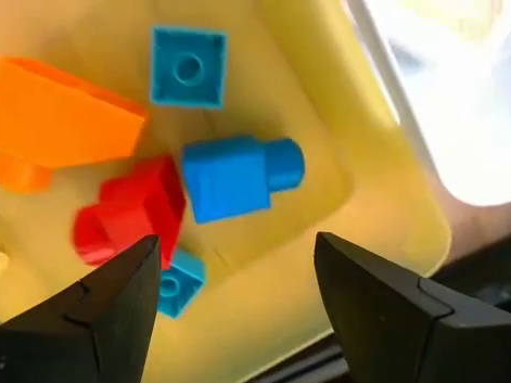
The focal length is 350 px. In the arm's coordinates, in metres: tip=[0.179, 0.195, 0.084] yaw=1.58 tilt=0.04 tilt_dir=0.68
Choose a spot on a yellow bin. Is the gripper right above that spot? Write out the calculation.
Yellow bin: pixel (304, 96)
Where the gripper would land: (232, 184)
Gap right in the picture: about 0.039 m
Gap up in the picture: about 0.037 m
Picture right, in the arm's axes = (cos(yaw), sin(yaw)) = (cos(1.58), sin(1.58)) = (-0.009, 1.000)
Picture up, in the arm's axes = (-sin(yaw), cos(yaw)) = (-1.000, -0.009)
Move = gap right * picture right + gap up * picture up = 0.039 * (-0.009, 1.000) + 0.037 * (-1.000, -0.009) = (-0.037, 0.039) m
Target = tip + move = (0.179, 0.195) + (-0.037, 0.039) = (0.142, 0.234) m
Distance to move = sqrt((-0.037)^2 + 0.039^2) = 0.054 m
Lined up (within 0.02 m)? 0.054 >= 0.02, so no
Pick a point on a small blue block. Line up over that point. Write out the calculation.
Small blue block: pixel (183, 278)
Where the gripper would land: (232, 184)
Gap right in the picture: about -0.025 m
Gap up in the picture: about -0.060 m
Picture right, in the arm's axes = (cos(yaw), sin(yaw)) = (cos(1.58), sin(1.58)) = (-0.009, 1.000)
Picture up, in the arm's axes = (-sin(yaw), cos(yaw)) = (-1.000, -0.009)
Move = gap right * picture right + gap up * picture up = -0.025 * (-0.009, 1.000) + (-0.060) * (-1.000, -0.009) = (0.060, -0.024) m
Target = tip + move = (0.179, 0.195) + (0.060, -0.024) = (0.239, 0.171) m
Distance to move = sqrt(0.060^2 + (-0.024)^2) = 0.065 m
Lined up to begin with (within 0.02 m)? 0.065 >= 0.02, so no
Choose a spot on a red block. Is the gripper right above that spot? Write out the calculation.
Red block: pixel (138, 211)
Where the gripper would land: (232, 184)
Gap right in the picture: about -0.038 m
Gap up in the picture: about 0.002 m
Picture right, in the arm's axes = (cos(yaw), sin(yaw)) = (cos(1.58), sin(1.58)) = (-0.009, 1.000)
Picture up, in the arm's axes = (-sin(yaw), cos(yaw)) = (-1.000, -0.009)
Move = gap right * picture right + gap up * picture up = -0.038 * (-0.009, 1.000) + 0.002 * (-1.000, -0.009) = (-0.002, -0.038) m
Target = tip + move = (0.179, 0.195) + (-0.002, -0.038) = (0.177, 0.157) m
Distance to move = sqrt((-0.002)^2 + (-0.038)^2) = 0.038 m
Lined up (within 0.02 m)? 0.038 >= 0.02, so no
